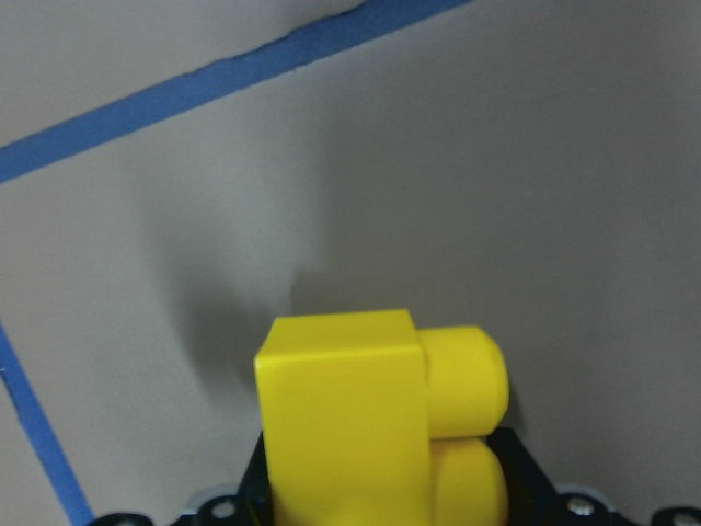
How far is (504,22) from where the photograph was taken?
0.14 metres

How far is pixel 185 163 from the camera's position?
0.496ft

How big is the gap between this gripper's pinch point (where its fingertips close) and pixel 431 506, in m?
0.04

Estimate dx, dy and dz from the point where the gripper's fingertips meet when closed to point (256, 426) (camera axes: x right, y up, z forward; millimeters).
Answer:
(-44, 5, 6)

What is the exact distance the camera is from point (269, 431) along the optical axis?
120 mm

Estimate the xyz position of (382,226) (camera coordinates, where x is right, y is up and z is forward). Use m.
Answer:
(0.009, 0.012, 0.151)

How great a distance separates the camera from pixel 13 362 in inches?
6.56

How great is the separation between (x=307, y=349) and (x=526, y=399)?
0.258 ft

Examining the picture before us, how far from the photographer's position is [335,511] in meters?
0.12

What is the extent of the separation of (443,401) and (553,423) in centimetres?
5.7

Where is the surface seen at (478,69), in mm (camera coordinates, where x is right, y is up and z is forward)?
(35, 54, 141)

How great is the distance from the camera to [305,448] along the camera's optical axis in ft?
0.40

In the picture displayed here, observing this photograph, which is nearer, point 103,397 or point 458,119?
point 458,119

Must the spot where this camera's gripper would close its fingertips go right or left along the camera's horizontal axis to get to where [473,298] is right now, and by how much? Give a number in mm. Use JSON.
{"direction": "right", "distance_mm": 24}

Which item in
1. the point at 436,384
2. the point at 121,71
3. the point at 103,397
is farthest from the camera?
the point at 103,397

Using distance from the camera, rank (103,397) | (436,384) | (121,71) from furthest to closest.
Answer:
(103,397) > (121,71) > (436,384)

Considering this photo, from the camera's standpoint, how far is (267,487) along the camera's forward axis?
0.399 ft

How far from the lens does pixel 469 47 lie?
0.460ft

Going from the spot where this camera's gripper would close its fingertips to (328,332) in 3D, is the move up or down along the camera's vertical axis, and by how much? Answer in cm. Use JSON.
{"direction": "up", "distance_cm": 4.0}

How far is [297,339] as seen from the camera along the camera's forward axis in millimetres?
128

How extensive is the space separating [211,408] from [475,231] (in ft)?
0.33

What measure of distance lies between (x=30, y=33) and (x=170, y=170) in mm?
55

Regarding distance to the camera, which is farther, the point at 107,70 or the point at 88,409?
the point at 88,409

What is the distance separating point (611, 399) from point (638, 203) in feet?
0.20

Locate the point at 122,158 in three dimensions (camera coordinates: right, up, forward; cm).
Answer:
(-6.9, 3.2, 15.2)

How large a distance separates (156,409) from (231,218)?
0.226 feet
